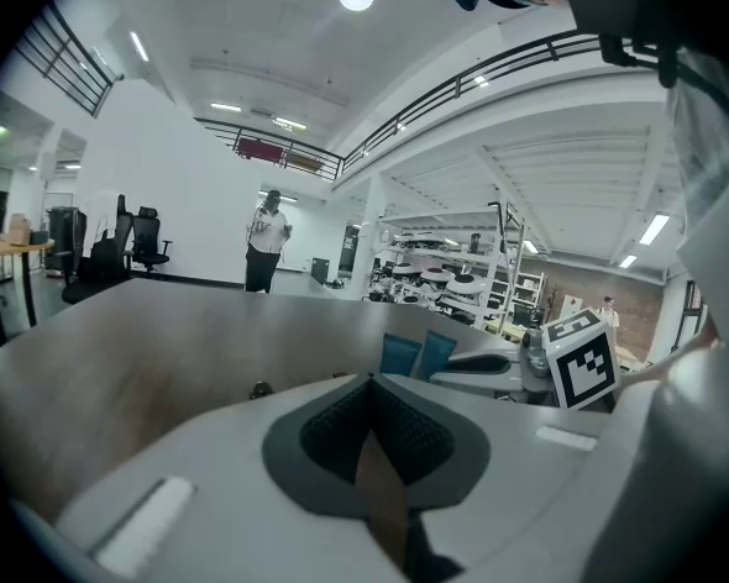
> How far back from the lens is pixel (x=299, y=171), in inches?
172.8
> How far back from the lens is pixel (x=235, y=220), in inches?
106.7
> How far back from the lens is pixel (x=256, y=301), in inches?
19.6
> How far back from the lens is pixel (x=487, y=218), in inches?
56.4
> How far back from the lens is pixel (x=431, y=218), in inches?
76.9
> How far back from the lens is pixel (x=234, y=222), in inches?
106.7
